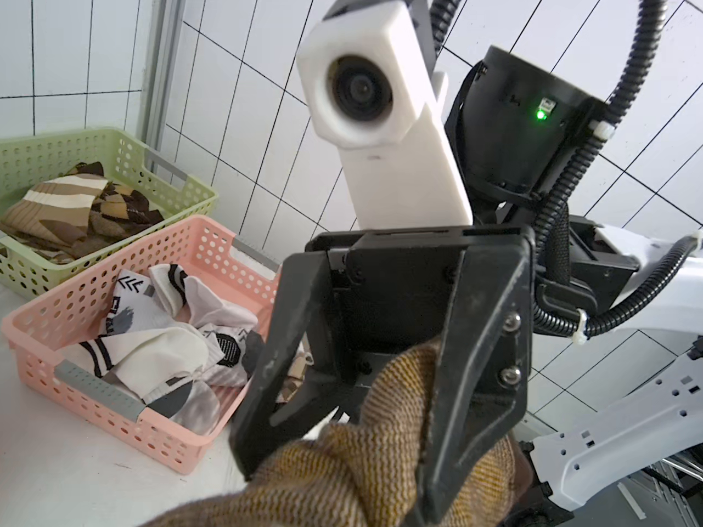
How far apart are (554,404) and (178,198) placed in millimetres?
781

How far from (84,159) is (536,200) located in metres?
0.692

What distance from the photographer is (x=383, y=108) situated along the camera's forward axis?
123 millimetres

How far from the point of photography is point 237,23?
0.609 metres

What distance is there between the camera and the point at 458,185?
0.467 ft

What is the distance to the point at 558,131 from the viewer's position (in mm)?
175

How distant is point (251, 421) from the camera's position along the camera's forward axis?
0.366 feet

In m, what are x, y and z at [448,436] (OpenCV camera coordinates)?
(0.024, 0.040, 0.087)

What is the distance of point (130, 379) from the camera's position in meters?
0.375

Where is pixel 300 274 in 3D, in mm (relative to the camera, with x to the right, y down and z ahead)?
(-19, 5, 146)

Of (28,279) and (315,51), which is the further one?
(28,279)

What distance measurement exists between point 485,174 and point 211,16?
608 millimetres

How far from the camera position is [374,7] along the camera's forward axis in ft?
0.363

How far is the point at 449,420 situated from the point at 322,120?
3.87 inches

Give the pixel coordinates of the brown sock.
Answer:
(331, 471)

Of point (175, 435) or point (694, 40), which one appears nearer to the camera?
point (175, 435)

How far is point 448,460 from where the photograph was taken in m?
0.086

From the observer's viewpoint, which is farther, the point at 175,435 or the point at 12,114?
the point at 12,114
